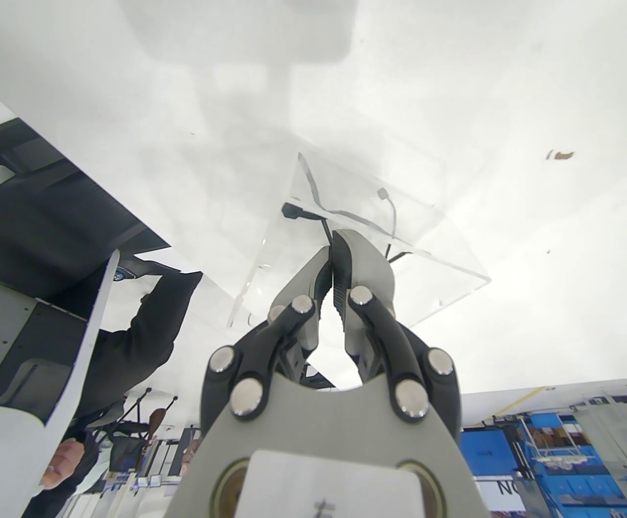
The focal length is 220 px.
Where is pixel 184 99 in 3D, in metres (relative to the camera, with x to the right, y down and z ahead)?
(-0.055, -0.053, 0.081)

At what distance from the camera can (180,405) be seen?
11.060ft

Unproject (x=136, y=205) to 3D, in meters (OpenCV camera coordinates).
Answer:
(-0.099, -0.019, 0.110)

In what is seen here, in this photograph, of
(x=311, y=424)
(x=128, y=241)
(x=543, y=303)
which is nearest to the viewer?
(x=311, y=424)

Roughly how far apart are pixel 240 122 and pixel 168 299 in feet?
2.938

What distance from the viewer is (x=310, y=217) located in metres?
0.121

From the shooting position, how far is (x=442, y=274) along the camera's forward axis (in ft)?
0.530

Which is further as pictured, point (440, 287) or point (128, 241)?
point (128, 241)

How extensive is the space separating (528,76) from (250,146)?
0.360 ft

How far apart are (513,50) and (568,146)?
5.5 centimetres

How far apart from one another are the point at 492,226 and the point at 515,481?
658.0cm

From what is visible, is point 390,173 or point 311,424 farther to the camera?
point 390,173

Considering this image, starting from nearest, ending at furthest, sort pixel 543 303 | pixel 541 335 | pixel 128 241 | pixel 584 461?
pixel 543 303
pixel 541 335
pixel 128 241
pixel 584 461

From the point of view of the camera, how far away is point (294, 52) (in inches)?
2.87

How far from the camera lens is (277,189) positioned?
0.108 metres

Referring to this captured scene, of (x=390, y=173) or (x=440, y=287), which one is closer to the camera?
(x=390, y=173)

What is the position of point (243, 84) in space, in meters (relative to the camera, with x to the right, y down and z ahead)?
(-0.032, -0.057, 0.078)

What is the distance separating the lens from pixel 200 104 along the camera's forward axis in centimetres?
8.2

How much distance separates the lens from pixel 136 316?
0.734 metres

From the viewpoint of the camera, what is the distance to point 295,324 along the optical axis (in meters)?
0.081

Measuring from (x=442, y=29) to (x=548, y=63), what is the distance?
0.138ft

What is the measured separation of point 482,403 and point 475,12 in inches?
195.12

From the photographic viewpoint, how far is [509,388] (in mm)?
417
